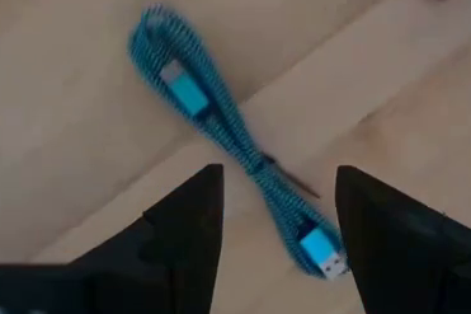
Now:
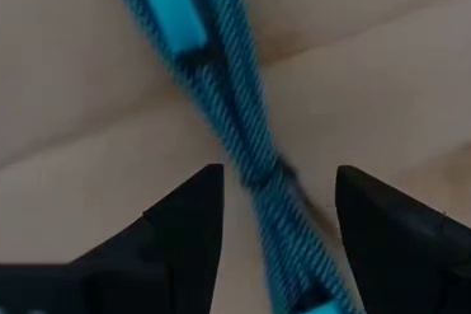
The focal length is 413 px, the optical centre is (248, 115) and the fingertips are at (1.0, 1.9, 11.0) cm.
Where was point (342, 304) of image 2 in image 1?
[325, 227]
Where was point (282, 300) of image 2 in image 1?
[288, 237]
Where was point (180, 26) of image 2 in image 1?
[193, 100]
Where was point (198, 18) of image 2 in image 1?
[201, 93]
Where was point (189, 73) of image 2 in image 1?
[203, 122]
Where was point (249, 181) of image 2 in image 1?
[250, 172]
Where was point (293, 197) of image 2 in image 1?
[278, 174]
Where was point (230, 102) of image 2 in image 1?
[230, 132]
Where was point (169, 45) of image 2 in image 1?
[188, 111]
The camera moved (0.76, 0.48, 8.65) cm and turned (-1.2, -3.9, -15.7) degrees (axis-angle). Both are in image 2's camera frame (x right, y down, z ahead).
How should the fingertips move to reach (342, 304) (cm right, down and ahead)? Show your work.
Same point in image 1: (325, 227)
Lens distortion: small
Without the rotation = (325, 227) rotated by (1.2, 3.9, 15.7) degrees = (321, 240)
Disparity in y = 240 − 304 = -64 px
Pixels from centre = 240 − 115 = 125 px
Depth = (focal length × move down − pixels from centre × move ahead) ÷ disparity = (413 × 0.48 − 125 × 8.65) ÷ (-64) = (198.24 − 1081.25) ÷ (-64) = -883.01 ÷ (-64) = 13.8 cm
Right of the camera = (x − centre x) × depth ÷ focal length = (342 − 248) × 13.8 ÷ 413 = 3.1 cm
Down from the camera = (y − centre y) × depth ÷ focal length = (304 − 115) × 13.8 ÷ 413 = 6.3 cm
Offset = (right, down, depth) − fingertips = (3.1, 6.3, 13.8) − (1.0, 1.9, 11.0) = (2.1, 4.4, 2.8) cm
Is that point where the fingertips would close? no
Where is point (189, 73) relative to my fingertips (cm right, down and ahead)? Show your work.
Same point in image 1: (203, 122)
Lens distortion: small
Without the rotation = (203, 122) rotated by (1.2, 3.9, 15.7) degrees = (232, 105)
Disparity in x = 232 − 189 = 43 px
Pixels from centre = 232 − 248 = -16 px
Depth = (focal length × move right − pixels from centre × move ahead) ÷ disparity = (413 × 0.76 − (-16) × 8.65) ÷ 43 = (313.88 − (-138.4)) ÷ 43 = 452.28 ÷ 43 = 10.5 cm
Right of the camera = (x − centre x) × depth ÷ focal length = (189 − 248) × 10.5 ÷ 413 = -1.5 cm
Down from the camera = (y − centre y) × depth ÷ focal length = (73 − 115) × 10.5 ÷ 413 = -1.1 cm
Offset = (right, down, depth) − fingertips = (-1.5, -1.1, 10.5) − (1.0, 1.9, 11.0) = (-2.5, -3.0, -0.5) cm
Is that point where the fingertips would close? no
